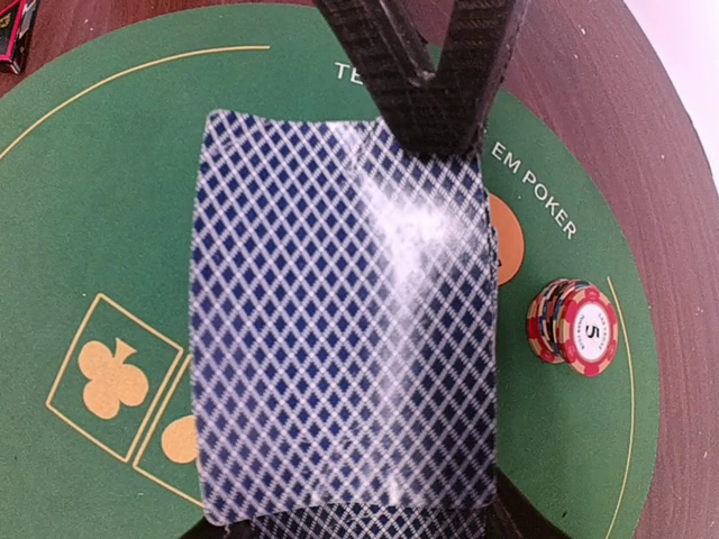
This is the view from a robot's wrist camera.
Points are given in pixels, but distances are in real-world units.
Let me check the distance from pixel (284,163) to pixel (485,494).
Approx. 8 cm.
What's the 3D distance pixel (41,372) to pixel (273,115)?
Approx. 15 cm.
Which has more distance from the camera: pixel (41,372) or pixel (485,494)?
Pixel (41,372).
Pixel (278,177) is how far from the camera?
Approx. 7 cm.
